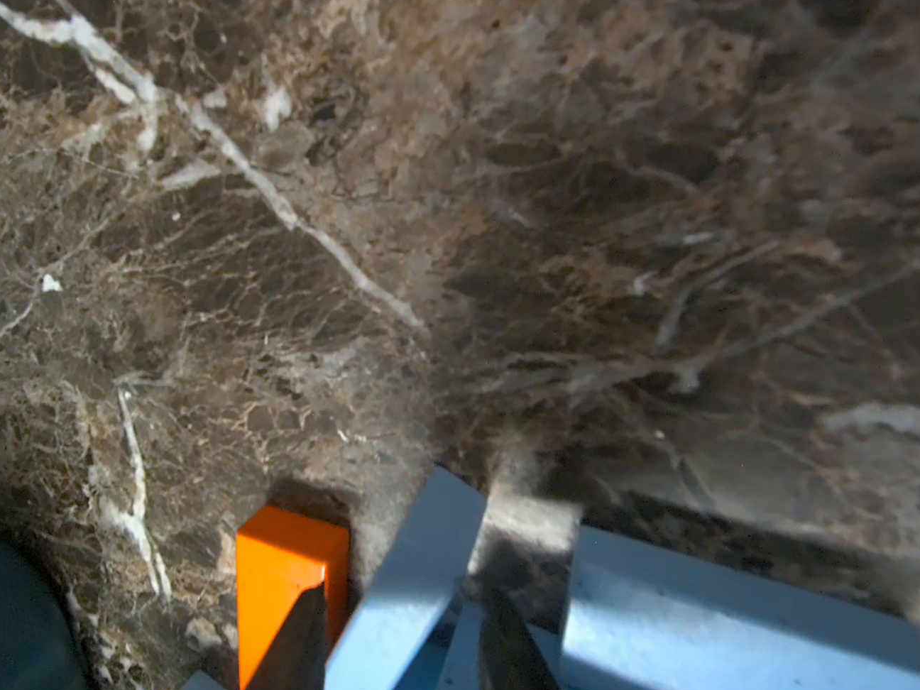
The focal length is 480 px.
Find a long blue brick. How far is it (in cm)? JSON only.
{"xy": [421, 574], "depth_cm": 9.6}
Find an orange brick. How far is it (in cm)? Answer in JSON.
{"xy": [288, 547], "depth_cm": 12.5}
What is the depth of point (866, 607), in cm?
9.4
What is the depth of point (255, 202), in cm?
12.4
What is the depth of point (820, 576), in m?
0.095
